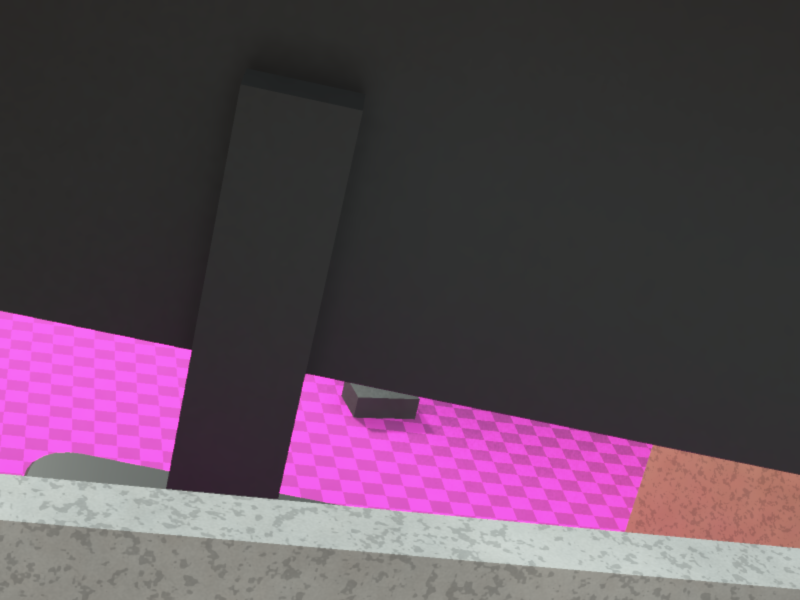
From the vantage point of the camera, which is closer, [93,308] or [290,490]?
[93,308]

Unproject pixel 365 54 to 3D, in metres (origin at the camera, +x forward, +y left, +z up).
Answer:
(0.739, 0.016, 0.111)

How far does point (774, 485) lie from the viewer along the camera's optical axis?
891 millimetres

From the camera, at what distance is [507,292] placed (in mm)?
785

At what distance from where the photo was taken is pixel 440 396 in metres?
0.81

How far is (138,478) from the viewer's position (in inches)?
36.10

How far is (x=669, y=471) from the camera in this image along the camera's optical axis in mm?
943

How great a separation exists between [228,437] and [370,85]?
0.605 feet

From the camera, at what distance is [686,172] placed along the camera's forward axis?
0.76 metres

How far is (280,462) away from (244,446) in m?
0.02

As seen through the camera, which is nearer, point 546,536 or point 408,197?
point 546,536

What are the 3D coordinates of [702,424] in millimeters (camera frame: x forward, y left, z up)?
(812, -150, -62)

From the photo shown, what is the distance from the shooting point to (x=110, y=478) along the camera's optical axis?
0.91 meters

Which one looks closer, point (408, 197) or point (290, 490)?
point (408, 197)

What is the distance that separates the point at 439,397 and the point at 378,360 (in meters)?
0.04

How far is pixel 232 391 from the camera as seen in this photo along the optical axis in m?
0.78

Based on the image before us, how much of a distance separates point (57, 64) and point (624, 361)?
0.30 metres

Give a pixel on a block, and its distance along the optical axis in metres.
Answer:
(378,402), 1.057 metres
